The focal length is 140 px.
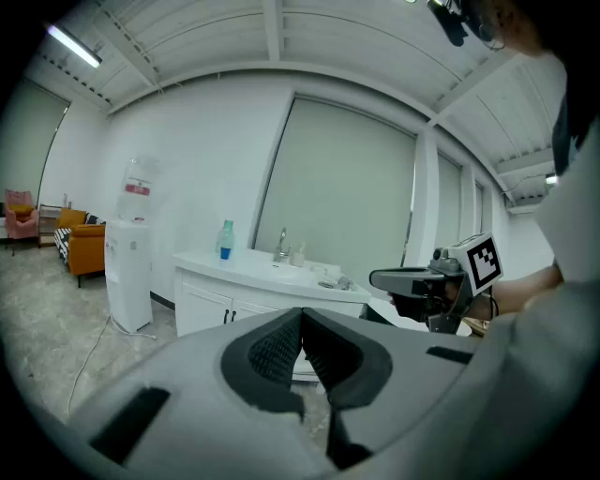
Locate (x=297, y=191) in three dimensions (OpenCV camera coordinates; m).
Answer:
(-0.026, -0.419, 1.221)

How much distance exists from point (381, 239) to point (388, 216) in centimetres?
25.5

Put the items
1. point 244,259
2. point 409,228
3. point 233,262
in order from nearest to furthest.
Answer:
point 233,262
point 244,259
point 409,228

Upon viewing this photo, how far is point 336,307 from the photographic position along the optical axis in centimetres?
64.6

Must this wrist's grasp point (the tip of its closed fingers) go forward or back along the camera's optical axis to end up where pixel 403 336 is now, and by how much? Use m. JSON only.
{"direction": "back", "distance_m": 0.052}

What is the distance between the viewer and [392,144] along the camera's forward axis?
1284 millimetres

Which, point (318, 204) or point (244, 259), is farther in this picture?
point (318, 204)

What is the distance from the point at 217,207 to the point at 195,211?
223mm

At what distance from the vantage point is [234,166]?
1.061 metres

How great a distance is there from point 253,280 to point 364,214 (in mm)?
1135

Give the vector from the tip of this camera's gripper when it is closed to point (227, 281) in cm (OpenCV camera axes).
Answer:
(-35.1, 14.8, 49.6)

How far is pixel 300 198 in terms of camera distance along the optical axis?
1.223 m

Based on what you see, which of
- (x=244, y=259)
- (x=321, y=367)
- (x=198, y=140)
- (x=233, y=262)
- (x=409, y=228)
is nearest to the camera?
(x=321, y=367)

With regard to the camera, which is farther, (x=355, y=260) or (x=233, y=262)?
(x=355, y=260)

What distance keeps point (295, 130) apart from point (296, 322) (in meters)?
1.615

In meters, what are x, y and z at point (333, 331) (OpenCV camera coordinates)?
(0.018, 0.052, 0.070)

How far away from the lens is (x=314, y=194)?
1.232 m

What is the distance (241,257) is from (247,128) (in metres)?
1.145

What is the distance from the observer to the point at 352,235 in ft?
4.153

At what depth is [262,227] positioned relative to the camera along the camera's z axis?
1208mm

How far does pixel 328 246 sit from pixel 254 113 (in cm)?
145.4

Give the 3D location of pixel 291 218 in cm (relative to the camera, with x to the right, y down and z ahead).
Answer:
(-8.3, -17.4, 122.1)

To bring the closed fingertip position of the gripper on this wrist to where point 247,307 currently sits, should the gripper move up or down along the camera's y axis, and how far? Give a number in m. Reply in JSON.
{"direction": "down", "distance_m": 0.276}

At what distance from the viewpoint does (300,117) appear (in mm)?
1224

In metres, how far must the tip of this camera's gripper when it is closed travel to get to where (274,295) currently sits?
0.570

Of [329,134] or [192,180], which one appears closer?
[192,180]

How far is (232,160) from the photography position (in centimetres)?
105.9
